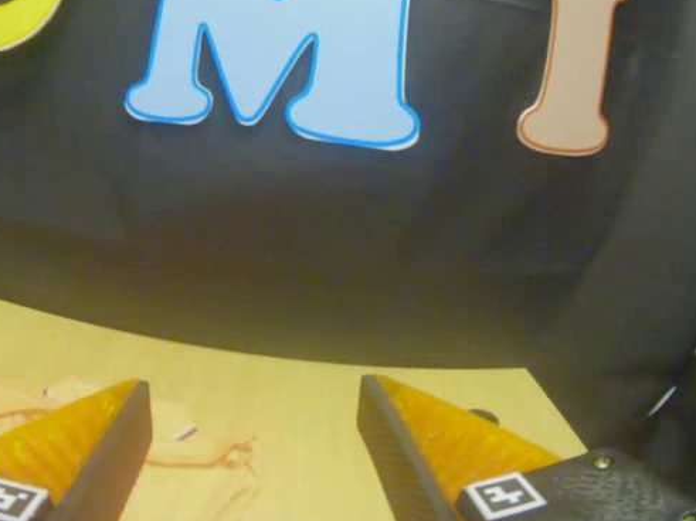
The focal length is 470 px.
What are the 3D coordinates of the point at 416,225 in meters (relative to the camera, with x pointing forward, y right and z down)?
(0.566, 0.087, -0.047)

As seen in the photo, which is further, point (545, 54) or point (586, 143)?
point (586, 143)

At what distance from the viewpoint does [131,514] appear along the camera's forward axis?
1.033 ft

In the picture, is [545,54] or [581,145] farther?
[581,145]

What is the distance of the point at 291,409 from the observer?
0.544 meters

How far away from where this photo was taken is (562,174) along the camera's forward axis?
21.79 inches

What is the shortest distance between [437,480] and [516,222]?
540mm

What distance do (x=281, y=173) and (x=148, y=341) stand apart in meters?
0.341

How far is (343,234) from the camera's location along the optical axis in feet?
1.842

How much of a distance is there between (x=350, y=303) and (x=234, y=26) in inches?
16.79

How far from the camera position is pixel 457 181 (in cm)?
54.1

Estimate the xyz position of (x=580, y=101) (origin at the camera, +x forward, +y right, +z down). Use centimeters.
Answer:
(49.4, 31.1, -21.1)

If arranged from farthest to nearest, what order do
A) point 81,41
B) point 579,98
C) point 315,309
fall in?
1. point 315,309
2. point 579,98
3. point 81,41

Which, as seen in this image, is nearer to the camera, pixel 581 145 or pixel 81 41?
pixel 81 41

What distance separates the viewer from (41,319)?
56.6cm

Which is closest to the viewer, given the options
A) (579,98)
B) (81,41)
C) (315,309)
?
(81,41)

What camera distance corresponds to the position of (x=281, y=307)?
61.0cm

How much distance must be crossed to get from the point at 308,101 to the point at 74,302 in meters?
0.465

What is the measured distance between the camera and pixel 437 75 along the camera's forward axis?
472 mm

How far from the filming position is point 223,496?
1.236 feet

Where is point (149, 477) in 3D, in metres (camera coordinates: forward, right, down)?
(0.371, -0.178, 0.255)

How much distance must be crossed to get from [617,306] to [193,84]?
70.7 centimetres

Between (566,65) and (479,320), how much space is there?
1.362ft
